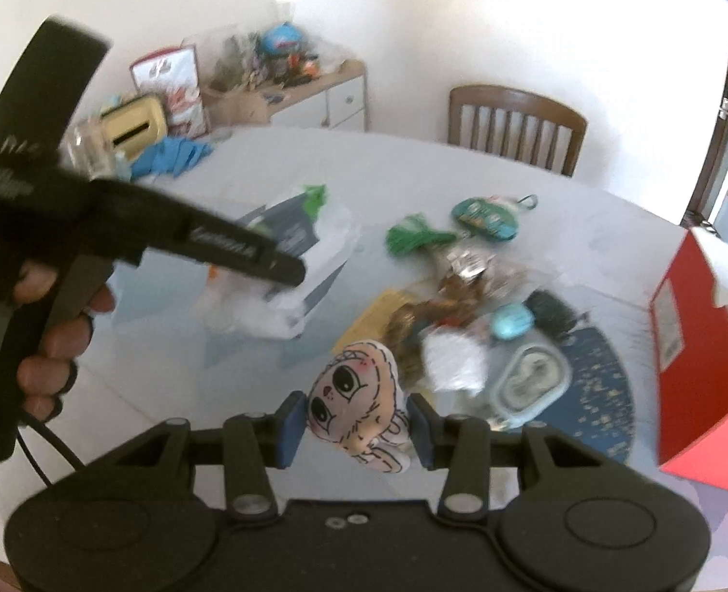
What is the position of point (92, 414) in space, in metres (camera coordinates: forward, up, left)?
(0.240, -0.101, 0.241)

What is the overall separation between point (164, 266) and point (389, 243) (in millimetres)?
263

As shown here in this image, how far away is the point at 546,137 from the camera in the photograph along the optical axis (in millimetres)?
1011

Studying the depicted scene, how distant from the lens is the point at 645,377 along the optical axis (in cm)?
25.5

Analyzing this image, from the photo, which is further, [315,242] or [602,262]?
[602,262]

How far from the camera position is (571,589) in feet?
0.100

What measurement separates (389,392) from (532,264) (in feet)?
0.993

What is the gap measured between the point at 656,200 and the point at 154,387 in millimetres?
1534

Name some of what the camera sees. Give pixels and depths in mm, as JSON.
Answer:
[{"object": "teal egg", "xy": [512, 323], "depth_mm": 279}, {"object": "yellow box", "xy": [371, 320], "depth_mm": 269}, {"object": "green tassel", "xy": [413, 238], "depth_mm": 385}, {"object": "flat pink doll-face plush", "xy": [357, 398], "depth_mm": 131}]

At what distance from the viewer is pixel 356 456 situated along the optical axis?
0.129 m

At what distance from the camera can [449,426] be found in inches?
3.86

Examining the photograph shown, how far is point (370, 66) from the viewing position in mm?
1130

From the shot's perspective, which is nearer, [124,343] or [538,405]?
[538,405]

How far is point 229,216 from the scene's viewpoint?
1.477 feet

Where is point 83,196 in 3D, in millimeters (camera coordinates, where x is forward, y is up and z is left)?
(92, 35, 94)

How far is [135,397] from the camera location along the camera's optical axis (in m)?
0.256

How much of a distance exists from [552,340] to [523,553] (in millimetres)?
288

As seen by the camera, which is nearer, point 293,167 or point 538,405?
point 538,405
